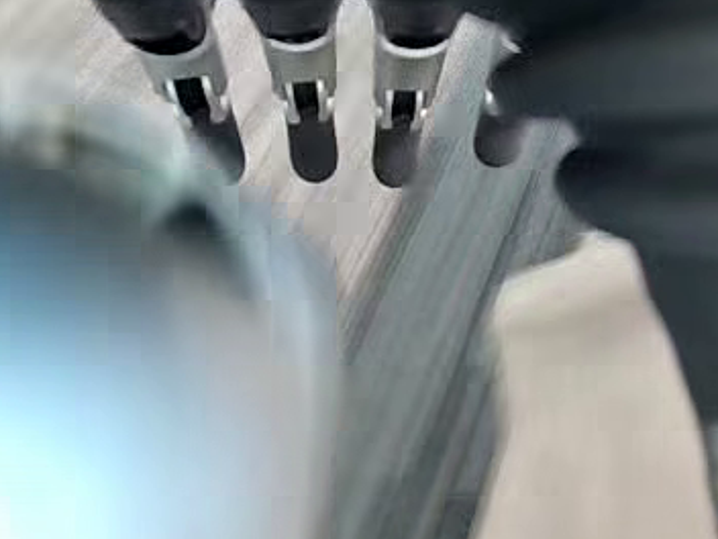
Operator: How distant is the point at 178,84 from the point at 207,407?
(a) 70 mm
(b) 115 mm
Robot: a
Operator: How far does the point at 178,84 lie from the point of view of this shot?
(a) 258 mm
(b) 133 mm
(c) 69 mm
Robot: b
Operator: Is the point at 178,511 at a shallower depth than the point at 290,52?
(a) No
(b) Yes
Robot: b
Operator: Work out how far the point at 207,407 is from the camera's viewpoint.
(a) 27 mm
(b) 111 mm
(c) 55 mm
Robot: b
Operator: Tell me the distance from the viewpoint to the point at 151,250.
(a) 245 mm
(b) 114 mm
Robot: b
Operator: The point at 56,121 further away than the point at 182,286?
(a) No
(b) Yes
Robot: b
Operator: need distance the point at 56,121 to the point at 178,511
(a) 49 mm
(b) 182 mm
(c) 352 mm
(d) 94 mm
Robot: d
